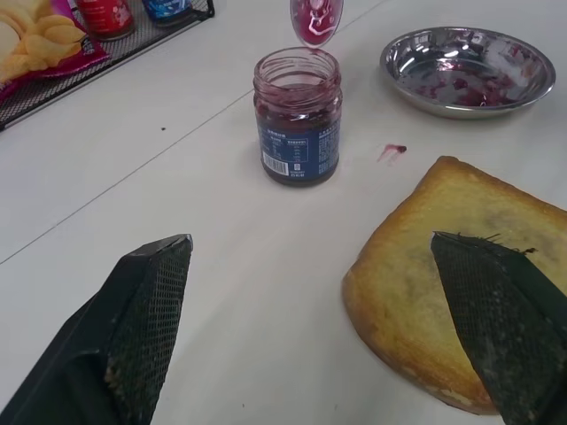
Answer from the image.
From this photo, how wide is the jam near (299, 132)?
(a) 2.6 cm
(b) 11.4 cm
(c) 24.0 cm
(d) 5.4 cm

d

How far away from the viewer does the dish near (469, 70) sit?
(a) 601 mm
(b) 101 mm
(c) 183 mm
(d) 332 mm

d

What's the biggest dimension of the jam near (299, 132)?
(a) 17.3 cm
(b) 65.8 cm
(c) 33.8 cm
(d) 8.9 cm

d

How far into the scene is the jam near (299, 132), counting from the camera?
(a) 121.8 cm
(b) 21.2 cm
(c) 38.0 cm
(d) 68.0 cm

b

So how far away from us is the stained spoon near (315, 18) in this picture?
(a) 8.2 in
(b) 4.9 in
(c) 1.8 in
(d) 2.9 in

a

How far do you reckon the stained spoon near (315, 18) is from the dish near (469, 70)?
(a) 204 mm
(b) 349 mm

a

